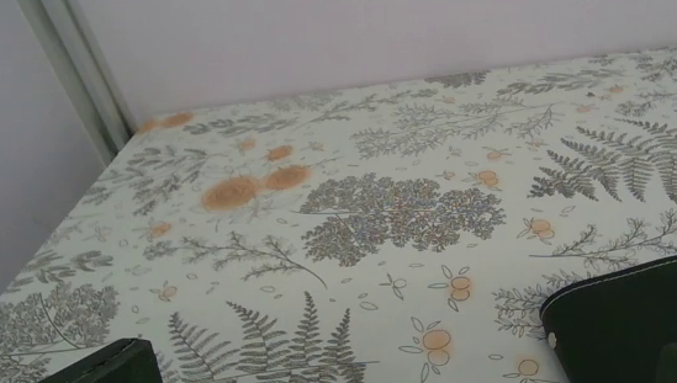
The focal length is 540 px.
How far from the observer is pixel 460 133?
1.277ft

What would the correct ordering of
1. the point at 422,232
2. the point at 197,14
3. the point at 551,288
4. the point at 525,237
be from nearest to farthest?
1. the point at 551,288
2. the point at 525,237
3. the point at 422,232
4. the point at 197,14

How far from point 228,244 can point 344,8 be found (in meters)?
0.237

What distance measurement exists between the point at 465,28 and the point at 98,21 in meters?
0.322

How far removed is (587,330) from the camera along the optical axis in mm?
208

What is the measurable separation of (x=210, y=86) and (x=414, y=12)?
0.665ft

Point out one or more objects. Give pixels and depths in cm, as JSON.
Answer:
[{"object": "small black bifold card holder", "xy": [639, 335], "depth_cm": 19.8}]

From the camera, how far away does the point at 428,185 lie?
13.51 inches

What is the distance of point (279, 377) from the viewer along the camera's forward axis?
24.7 centimetres

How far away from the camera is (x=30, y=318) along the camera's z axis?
32.1 cm

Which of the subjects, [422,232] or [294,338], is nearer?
[294,338]

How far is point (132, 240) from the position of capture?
1.192 feet

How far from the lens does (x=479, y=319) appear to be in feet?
0.809

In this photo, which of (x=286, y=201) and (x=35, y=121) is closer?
(x=286, y=201)

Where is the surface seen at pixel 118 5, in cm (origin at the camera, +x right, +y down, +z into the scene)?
(-18.7, -16.1, 47.8)

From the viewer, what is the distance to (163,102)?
1.736 feet

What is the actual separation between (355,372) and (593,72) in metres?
0.334

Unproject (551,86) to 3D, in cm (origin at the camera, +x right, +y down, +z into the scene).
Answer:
(17.6, -8.6, 42.1)
